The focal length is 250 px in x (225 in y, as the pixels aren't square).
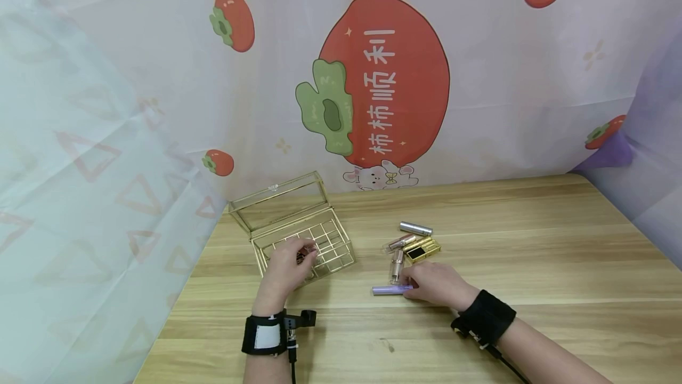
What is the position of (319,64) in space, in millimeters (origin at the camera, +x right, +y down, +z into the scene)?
(-51, -260, 460)

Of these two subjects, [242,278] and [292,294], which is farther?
[242,278]

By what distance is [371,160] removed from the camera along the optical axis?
0.649 meters

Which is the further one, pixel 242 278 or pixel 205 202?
pixel 205 202

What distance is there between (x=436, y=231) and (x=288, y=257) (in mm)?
350

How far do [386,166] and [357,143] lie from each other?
0.335 feet

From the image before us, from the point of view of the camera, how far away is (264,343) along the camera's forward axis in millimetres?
356

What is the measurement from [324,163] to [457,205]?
358mm

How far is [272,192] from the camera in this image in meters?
0.485

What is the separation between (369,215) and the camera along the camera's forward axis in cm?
64.8

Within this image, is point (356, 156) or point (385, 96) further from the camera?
point (356, 156)

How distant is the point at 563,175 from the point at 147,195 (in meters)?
1.010

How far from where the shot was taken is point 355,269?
552 mm

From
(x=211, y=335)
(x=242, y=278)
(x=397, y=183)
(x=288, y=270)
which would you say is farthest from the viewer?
(x=397, y=183)

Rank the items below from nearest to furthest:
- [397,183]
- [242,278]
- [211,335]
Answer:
[211,335]
[242,278]
[397,183]

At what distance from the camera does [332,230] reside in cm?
56.1

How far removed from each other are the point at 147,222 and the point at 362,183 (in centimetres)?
51.7

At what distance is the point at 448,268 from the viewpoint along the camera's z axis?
44.9 centimetres

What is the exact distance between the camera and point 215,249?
640mm

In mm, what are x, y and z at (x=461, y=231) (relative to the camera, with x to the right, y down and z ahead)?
(264, 102, 579)

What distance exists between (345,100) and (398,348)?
51.7 cm

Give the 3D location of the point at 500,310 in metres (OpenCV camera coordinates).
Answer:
(0.218, 0.188, 0.357)

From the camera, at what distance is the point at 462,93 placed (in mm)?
477
